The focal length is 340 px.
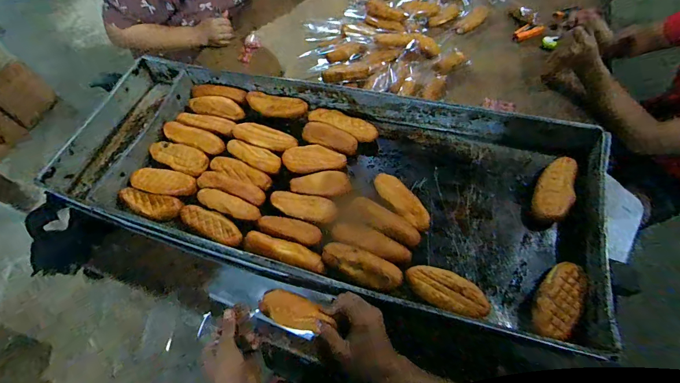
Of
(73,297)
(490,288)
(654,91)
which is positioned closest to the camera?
(490,288)

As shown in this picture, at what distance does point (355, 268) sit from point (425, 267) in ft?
0.35

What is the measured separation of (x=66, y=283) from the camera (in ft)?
4.96

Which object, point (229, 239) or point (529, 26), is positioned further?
point (529, 26)

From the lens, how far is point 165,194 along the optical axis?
637 millimetres

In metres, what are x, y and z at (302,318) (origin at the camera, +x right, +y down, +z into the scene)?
(-0.053, 0.181, 0.480)

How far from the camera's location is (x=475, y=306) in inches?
18.83

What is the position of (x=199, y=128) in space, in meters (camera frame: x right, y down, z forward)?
(-0.294, -0.131, 0.707)

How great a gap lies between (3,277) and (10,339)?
0.28 metres

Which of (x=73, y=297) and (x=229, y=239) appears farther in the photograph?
(x=73, y=297)

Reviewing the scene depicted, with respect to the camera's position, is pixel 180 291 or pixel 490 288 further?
pixel 180 291

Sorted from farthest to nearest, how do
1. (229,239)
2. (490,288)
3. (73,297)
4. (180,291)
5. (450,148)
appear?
(73,297), (180,291), (450,148), (229,239), (490,288)

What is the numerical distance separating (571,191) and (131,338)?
154.9 centimetres

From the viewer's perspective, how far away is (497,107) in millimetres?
913

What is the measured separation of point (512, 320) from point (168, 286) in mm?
652

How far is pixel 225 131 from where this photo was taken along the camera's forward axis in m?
0.70

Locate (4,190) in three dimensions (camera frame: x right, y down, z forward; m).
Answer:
(-1.543, -0.004, 1.554)

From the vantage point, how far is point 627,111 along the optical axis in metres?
0.86

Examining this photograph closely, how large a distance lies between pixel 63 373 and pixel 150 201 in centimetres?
119.7

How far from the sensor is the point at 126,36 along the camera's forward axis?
1.01 m

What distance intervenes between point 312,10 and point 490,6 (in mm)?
571

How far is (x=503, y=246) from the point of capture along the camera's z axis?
54.1 cm

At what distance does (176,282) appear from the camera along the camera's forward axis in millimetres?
713
